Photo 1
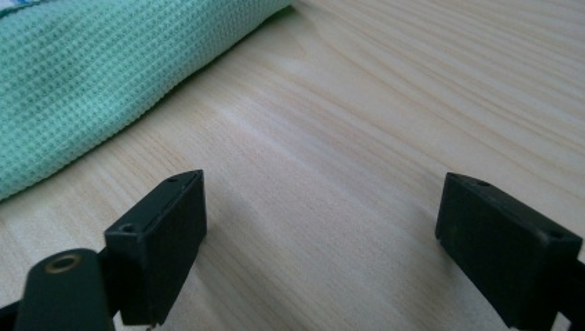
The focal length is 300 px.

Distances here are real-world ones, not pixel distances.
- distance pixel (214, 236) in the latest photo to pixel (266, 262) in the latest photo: 2.0 cm.
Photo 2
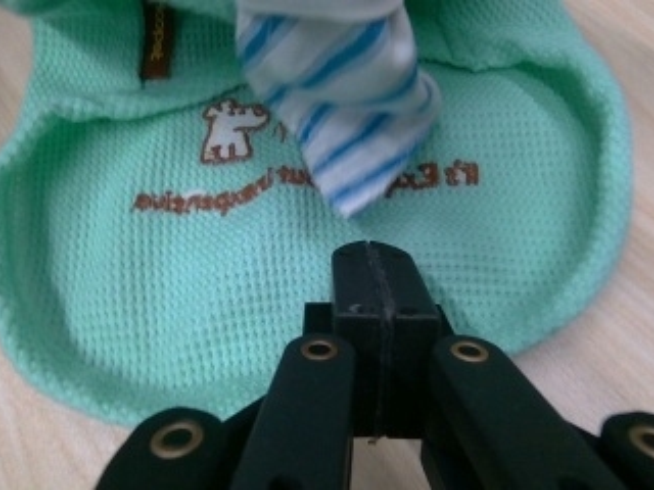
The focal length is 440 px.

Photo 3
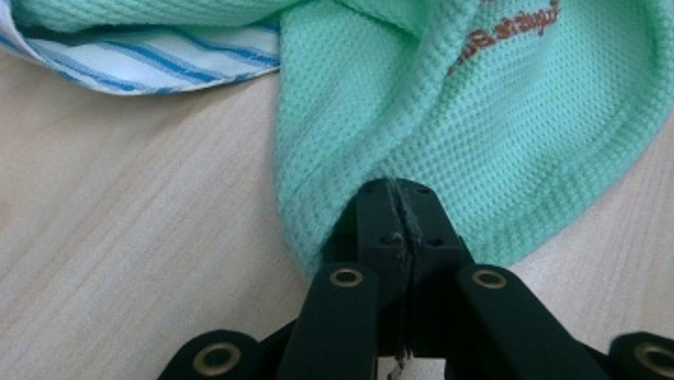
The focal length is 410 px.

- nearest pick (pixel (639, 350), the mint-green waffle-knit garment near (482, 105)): Pixel (639, 350).
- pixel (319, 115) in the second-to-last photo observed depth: 10.9 cm.
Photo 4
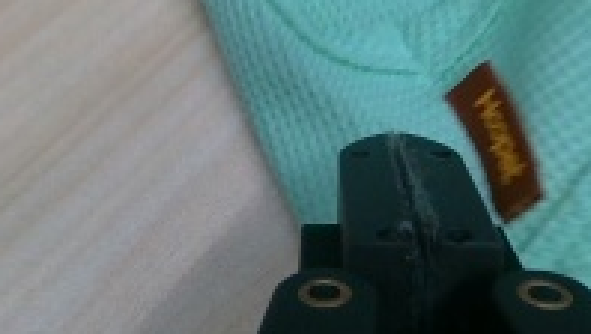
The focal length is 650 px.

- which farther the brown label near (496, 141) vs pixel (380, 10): Pixel (380, 10).
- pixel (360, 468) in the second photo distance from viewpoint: 9.5 cm.
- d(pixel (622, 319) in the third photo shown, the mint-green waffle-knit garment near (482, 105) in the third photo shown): 7.4 cm.
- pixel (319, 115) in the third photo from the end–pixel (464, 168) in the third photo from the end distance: 4.5 cm.
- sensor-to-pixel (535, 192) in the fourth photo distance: 11.4 cm.
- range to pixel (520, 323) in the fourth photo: 6.5 cm.
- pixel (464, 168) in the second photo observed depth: 12.6 cm.
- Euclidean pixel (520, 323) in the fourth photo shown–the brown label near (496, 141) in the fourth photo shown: 5.4 cm.
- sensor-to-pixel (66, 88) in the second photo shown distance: 13.5 cm.
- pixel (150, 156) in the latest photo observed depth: 13.7 cm.
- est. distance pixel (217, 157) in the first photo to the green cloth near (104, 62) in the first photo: 5.6 cm.
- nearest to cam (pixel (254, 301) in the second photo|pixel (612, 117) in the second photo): Pixel (254, 301) in the second photo.
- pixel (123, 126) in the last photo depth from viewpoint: 13.9 cm.
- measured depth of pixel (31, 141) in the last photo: 13.8 cm.
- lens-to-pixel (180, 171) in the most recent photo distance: 13.5 cm.
